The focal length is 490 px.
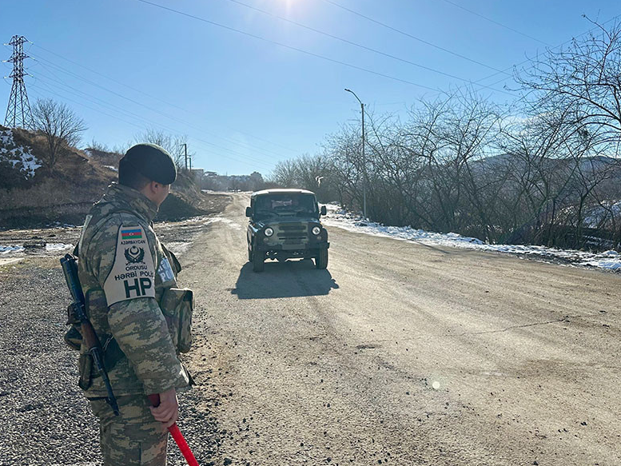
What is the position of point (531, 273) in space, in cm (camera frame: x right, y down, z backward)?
(491, 90, -1061)

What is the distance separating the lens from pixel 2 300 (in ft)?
29.5

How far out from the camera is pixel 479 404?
13.1ft

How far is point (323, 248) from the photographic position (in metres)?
11.7

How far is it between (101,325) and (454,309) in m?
6.23

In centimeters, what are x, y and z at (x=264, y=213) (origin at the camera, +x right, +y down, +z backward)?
(-119, -50, -1259)

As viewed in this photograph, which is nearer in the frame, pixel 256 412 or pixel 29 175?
pixel 256 412

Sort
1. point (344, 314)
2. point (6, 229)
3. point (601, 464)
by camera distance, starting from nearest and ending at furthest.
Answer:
point (601, 464)
point (344, 314)
point (6, 229)

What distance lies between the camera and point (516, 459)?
314 cm

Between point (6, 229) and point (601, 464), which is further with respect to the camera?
point (6, 229)

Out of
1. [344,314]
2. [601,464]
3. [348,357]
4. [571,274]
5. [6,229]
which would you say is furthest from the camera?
[6,229]

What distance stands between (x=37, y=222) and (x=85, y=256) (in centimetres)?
3384

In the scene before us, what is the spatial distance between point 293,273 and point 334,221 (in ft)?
73.8

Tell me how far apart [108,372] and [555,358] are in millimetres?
4595

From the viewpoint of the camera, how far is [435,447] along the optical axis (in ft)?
11.0

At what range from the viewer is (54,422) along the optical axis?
3.88 metres

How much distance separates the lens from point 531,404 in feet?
13.0

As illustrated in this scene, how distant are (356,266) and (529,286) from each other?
4.49m

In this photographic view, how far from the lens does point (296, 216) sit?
12.5 metres

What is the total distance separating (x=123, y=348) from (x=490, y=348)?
456 cm

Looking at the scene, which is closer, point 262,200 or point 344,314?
point 344,314

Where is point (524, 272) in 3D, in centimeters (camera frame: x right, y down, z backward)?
(481, 90, -1075)

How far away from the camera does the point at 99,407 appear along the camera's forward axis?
7.01ft
